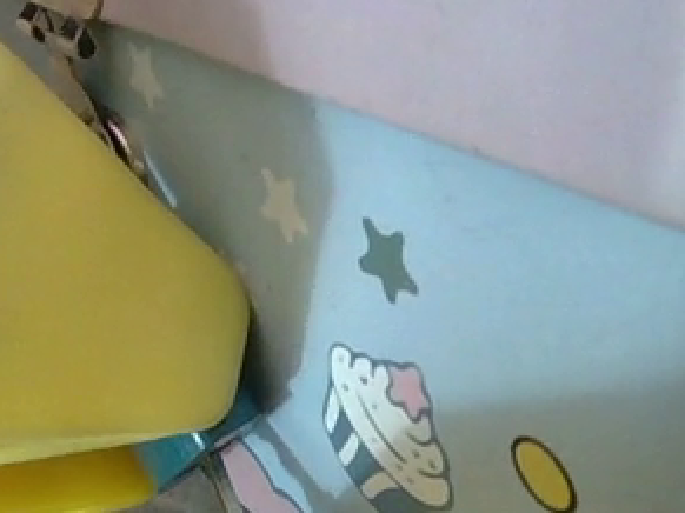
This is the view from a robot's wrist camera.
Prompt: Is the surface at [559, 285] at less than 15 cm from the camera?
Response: Yep

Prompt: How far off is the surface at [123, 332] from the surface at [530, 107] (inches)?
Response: 1.6 in

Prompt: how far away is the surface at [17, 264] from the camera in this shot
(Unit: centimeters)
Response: 7.2 cm

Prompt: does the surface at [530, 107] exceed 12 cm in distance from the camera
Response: Nope

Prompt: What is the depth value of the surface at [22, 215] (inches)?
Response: 2.9 in

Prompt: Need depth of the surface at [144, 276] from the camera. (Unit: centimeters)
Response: 8.2 cm

